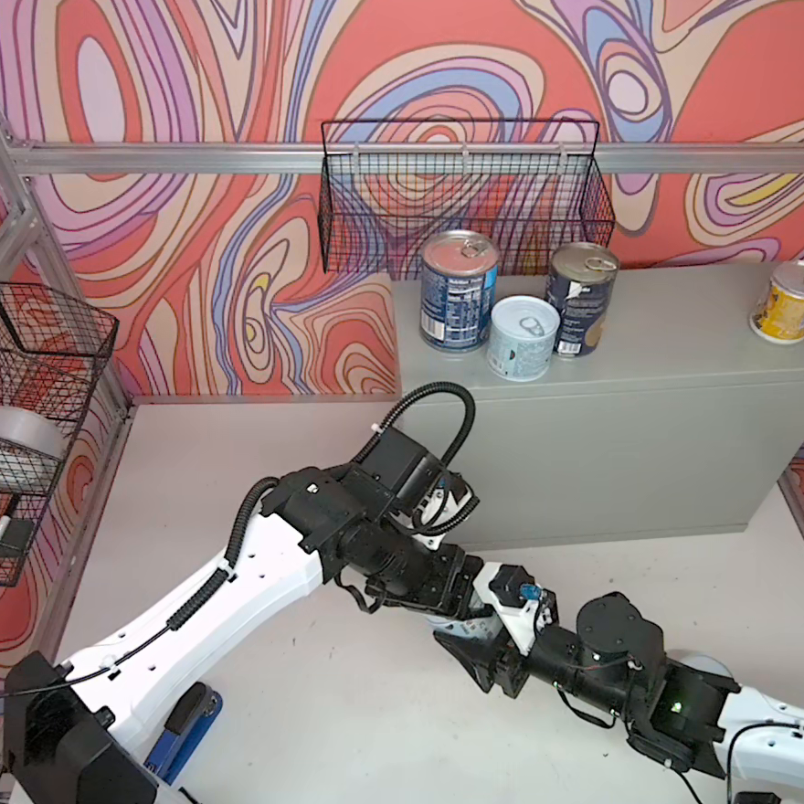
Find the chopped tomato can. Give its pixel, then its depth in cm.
(582, 275), 73.1 cm
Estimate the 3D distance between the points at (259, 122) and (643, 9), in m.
0.511
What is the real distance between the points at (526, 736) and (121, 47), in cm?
100.5
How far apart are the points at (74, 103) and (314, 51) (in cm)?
32.5
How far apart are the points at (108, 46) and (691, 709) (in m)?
0.997
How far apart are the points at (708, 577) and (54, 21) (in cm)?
114.5
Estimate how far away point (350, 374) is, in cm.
124.4
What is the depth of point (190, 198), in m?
0.990
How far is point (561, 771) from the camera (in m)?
0.824
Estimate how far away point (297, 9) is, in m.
0.818
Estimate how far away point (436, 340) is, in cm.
78.7
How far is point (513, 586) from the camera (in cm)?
61.1
